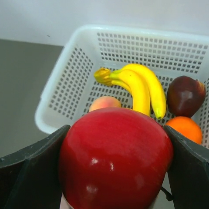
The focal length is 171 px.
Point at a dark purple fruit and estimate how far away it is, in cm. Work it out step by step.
Position in the image: (185, 95)
Edge pixels: (179, 116), (191, 78)
Span in pixels = √((191 − 179)² + (116 − 78)²) = 40 px
Actual span ≈ 7.9 cm
Distance = focal length × actual span ÷ span in pixels = 171 × 7.9 ÷ 40 = 33.8 cm
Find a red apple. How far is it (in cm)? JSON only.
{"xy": [116, 159], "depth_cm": 8.7}
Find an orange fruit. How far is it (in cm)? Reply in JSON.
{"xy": [184, 128], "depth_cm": 31.5}
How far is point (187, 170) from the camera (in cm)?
9.2
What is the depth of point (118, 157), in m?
0.087
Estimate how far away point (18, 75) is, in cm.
49.7
